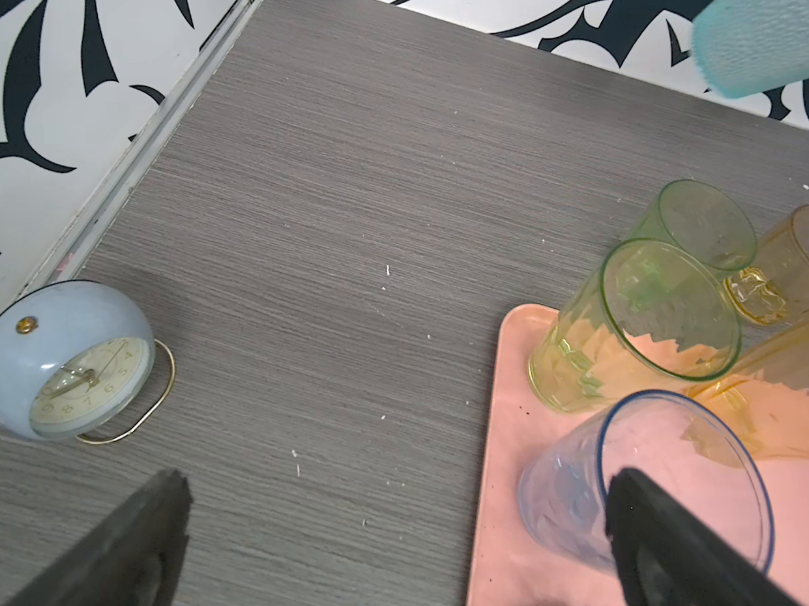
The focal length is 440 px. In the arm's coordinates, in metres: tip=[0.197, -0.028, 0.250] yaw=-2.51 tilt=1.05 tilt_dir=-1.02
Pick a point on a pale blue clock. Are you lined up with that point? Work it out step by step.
Pale blue clock: pixel (70, 360)
Going straight down, the gripper lands at: (338, 537)
Offset right in the image ≈ -0.161 m
Offset up in the image ≈ 0.079 m
Image right, in the arm's axes = (cos(yaw), sin(yaw)) = (cos(-2.51), sin(-2.51)) = (-0.807, -0.590)
Image up, in the arm's axes = (-sin(yaw), cos(yaw)) = (0.590, -0.807)
Move = offset right * image right + offset up * image up = -0.161 * (-0.807, -0.590) + 0.079 * (0.590, -0.807) = (0.177, 0.031) m
New position = tip + move = (0.197, -0.028) + (0.177, 0.031) = (0.374, 0.003) m
Length of the move = sqrt(0.177^2 + 0.031^2) = 0.180 m
Lined up (within 0.02 m)? 0.180 >= 0.02, so no
